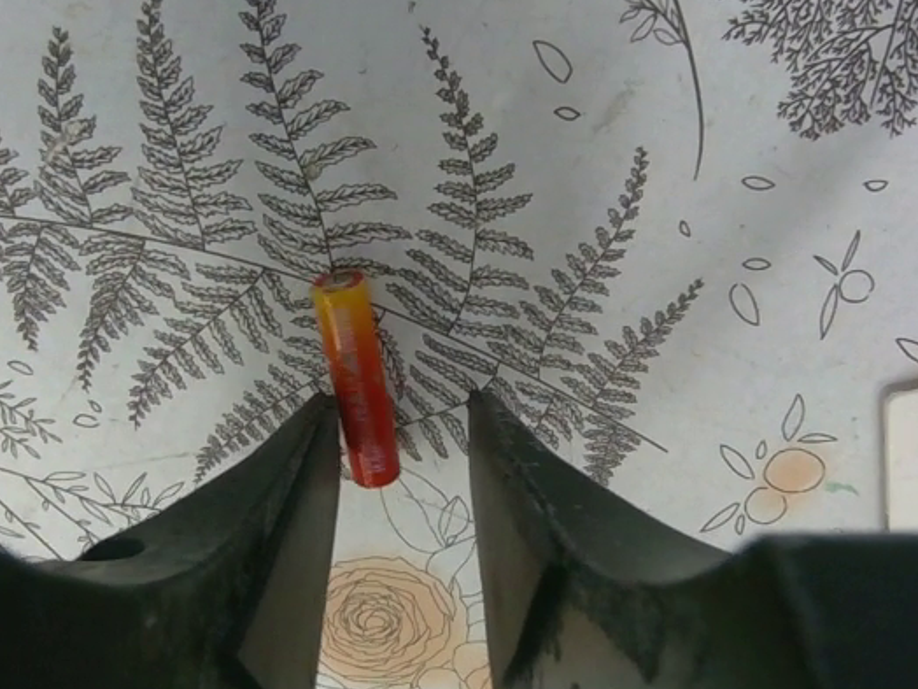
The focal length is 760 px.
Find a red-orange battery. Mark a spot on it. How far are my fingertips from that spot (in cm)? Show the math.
Where the fingertips would meet: pixel (402, 410), depth ≈ 14.9 cm
Red-orange battery: pixel (340, 290), depth ≈ 13.9 cm
Forward = object depth - fingertip depth = 13.9 - 14.9 = -1.0 cm
Right of the fingertips ≈ -1.1 cm
Down from the fingertips ≈ -2.3 cm
Distance = sqrt(forward^2 + right^2 + down^2) = sqrt((-1.0)^2 + (-1.1)^2 + (-2.3)^2) = 2.7 cm
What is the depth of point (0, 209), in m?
0.141
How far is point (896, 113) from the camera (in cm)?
13.1
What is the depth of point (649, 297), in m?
0.145
